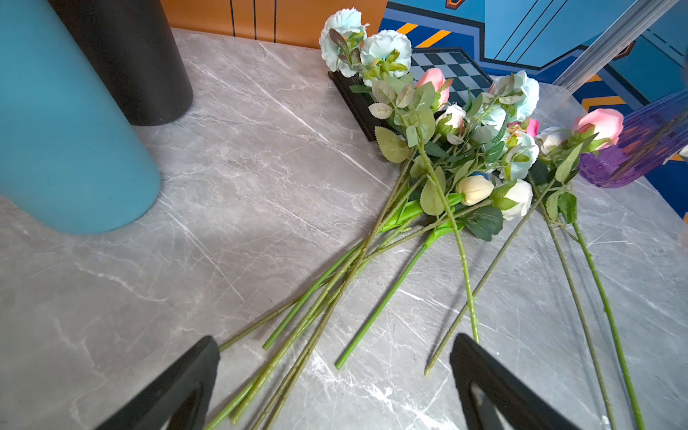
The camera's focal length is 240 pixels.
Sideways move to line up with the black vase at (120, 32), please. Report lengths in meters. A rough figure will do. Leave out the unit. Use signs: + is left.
0.19
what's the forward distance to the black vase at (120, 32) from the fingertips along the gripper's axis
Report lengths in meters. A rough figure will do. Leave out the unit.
0.20
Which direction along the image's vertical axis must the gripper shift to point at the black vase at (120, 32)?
up
